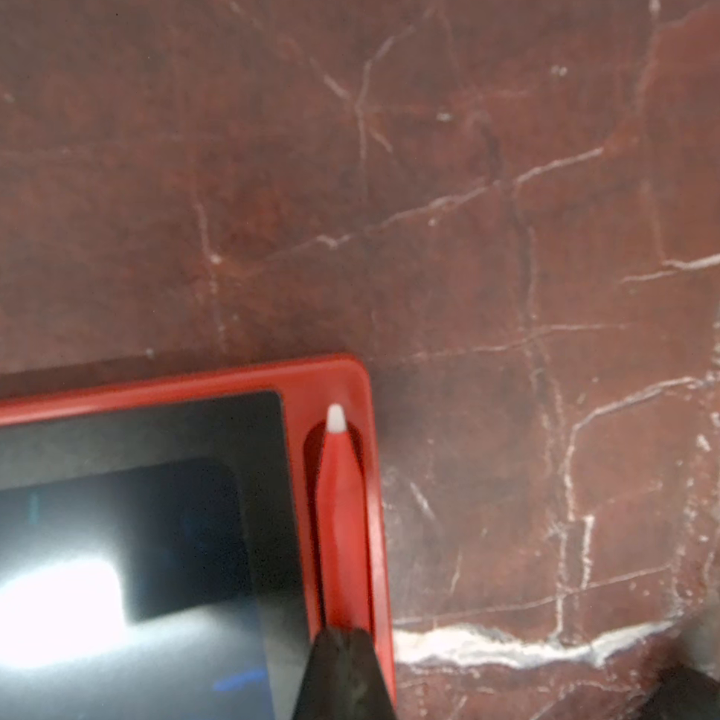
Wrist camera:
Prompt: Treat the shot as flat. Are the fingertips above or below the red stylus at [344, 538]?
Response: Below

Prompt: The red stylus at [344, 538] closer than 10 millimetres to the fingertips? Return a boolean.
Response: False

